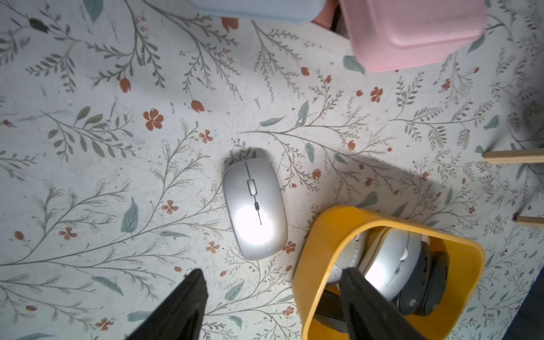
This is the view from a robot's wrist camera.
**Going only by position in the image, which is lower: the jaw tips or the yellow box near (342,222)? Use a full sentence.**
The jaw tips are lower in the image.

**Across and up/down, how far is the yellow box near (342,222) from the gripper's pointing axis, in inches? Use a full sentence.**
The gripper should go 2.9 inches to the right and 1.7 inches down.

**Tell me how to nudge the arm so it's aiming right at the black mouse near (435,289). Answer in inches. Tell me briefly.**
About 8.3 inches to the right and 6.0 inches down.

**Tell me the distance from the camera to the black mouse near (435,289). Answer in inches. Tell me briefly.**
About 9.6 inches.

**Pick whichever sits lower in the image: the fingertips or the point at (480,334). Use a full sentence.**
The point at (480,334) is lower in the image.

